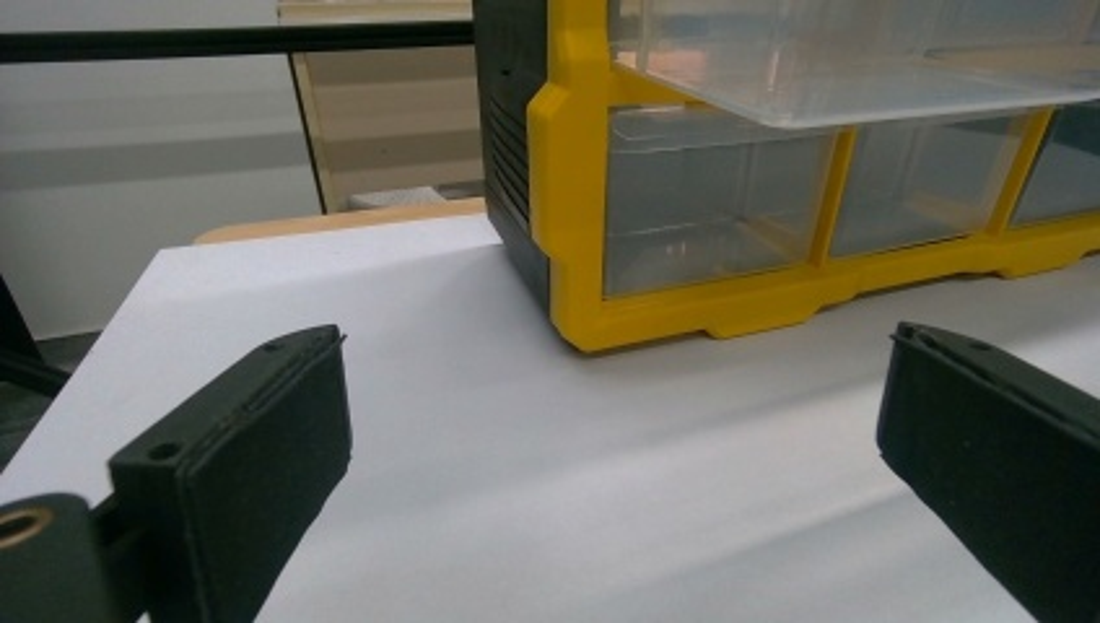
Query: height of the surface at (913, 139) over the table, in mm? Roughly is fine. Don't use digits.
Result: Eighty-two millimetres.
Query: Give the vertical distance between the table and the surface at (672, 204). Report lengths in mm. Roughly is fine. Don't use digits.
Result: Sixty-five millimetres.
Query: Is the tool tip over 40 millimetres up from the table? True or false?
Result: True.
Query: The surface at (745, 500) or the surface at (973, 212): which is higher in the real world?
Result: The surface at (973, 212).
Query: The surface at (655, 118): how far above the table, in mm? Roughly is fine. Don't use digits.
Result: One hundred three millimetres.
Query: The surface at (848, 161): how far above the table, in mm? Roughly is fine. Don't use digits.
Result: Seventy-seven millimetres.
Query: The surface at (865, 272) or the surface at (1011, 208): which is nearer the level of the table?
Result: The surface at (865, 272).
